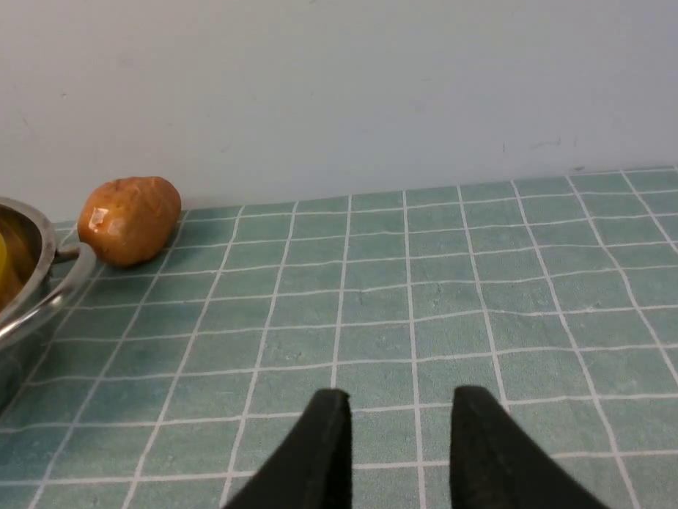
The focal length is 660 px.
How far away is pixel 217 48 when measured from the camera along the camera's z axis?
0.542 m

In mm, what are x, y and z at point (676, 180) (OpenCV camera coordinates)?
(286, -62, 551)

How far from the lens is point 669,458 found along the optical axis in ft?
1.006

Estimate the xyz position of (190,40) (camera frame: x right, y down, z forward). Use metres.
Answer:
(-0.117, -0.169, 0.539)

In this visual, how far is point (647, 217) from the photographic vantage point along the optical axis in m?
0.505

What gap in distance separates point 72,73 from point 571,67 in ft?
1.327

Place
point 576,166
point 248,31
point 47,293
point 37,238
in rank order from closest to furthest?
point 47,293 → point 37,238 → point 248,31 → point 576,166

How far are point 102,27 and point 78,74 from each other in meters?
0.048

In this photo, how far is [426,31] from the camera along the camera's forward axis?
1.712ft

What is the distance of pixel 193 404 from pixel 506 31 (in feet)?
1.186

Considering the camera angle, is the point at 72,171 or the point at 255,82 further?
the point at 72,171

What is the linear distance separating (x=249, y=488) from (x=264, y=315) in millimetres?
377

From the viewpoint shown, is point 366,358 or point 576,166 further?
point 576,166

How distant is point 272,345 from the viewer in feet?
1.406

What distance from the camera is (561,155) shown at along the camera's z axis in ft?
1.884

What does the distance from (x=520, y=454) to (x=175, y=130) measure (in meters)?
0.539

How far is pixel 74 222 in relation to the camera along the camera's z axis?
0.623m

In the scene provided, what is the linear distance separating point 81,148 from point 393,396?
383mm

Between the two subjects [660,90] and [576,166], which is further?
[576,166]

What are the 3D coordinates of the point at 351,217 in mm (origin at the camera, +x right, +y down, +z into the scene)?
(11, -32, 569)

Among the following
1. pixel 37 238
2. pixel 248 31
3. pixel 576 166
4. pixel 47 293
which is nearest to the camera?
pixel 47 293

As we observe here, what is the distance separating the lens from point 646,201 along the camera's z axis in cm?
52.7

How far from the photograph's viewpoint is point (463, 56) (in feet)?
1.743
